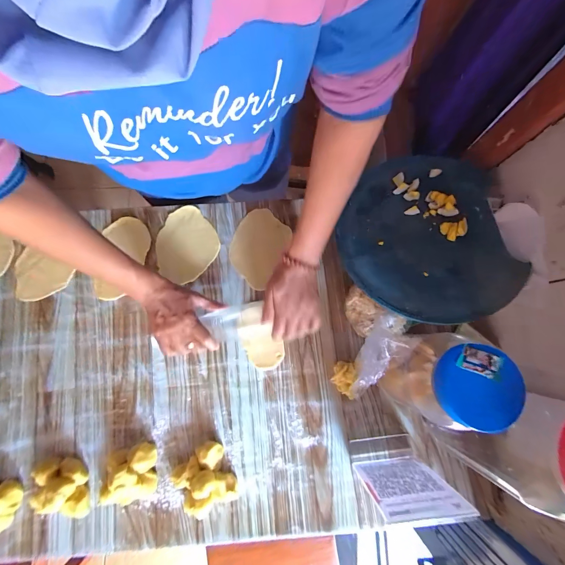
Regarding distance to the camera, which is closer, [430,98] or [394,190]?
[394,190]

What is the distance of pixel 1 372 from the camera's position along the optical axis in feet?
1.63

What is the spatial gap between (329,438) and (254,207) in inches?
17.32

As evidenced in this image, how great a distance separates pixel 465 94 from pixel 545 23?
0.18m

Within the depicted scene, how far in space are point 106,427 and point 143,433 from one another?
0.212 feet

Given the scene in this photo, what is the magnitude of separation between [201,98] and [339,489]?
0.57 metres

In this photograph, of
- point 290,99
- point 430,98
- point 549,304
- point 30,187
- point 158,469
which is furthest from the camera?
point 430,98

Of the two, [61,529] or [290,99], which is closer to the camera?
[290,99]

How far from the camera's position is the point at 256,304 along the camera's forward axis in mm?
523

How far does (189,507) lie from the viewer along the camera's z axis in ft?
1.44

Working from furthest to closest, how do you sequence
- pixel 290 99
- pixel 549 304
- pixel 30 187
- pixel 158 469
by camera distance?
pixel 158 469 → pixel 549 304 → pixel 30 187 → pixel 290 99

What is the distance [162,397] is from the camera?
0.49 m

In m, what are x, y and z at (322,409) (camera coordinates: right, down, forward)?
(0.069, 0.220, 0.488)

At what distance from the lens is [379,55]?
238 mm

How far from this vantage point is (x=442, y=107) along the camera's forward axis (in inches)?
28.49

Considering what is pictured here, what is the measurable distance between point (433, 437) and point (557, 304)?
0.28m

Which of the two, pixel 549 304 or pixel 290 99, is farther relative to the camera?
pixel 549 304

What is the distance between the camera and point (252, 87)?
0.22 meters

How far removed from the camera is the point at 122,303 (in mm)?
522

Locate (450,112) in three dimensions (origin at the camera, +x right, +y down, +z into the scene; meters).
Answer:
(0.421, -0.426, 0.708)

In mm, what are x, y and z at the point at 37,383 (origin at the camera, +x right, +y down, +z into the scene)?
(-431, 178, 497)

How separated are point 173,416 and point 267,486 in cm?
19.6

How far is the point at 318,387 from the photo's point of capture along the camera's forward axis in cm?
49.7
